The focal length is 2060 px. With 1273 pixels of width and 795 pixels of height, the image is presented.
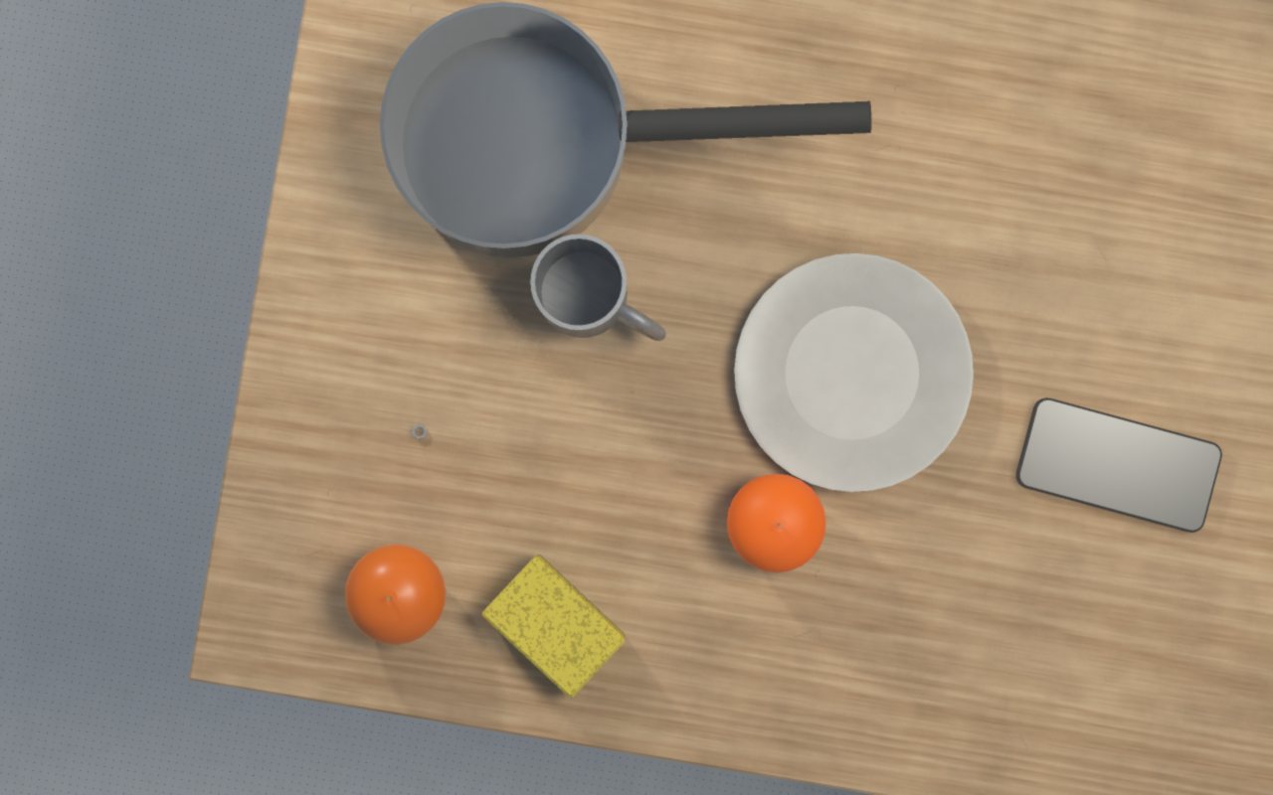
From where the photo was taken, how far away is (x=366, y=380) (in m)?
1.504

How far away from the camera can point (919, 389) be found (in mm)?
1498

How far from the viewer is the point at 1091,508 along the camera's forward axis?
150.1 centimetres

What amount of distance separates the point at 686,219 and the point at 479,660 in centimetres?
35.6

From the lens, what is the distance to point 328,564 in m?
1.500

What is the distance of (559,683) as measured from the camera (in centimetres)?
146.0

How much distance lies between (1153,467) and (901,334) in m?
0.206

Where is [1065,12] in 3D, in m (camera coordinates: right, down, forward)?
(0.315, -0.283, 1.510)

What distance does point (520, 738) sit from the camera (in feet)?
7.924

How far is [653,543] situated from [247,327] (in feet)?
3.470

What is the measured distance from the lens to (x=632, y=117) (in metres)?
1.414

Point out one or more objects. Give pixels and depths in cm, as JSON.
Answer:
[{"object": "sponge", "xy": [554, 625], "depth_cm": 146.1}, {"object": "phone", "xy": [1119, 465], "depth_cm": 149.3}]

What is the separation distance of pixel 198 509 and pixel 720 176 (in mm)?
1121

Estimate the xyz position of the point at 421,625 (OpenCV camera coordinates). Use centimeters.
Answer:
(-15.1, 16.0, 144.6)

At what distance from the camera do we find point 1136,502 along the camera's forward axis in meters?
1.493
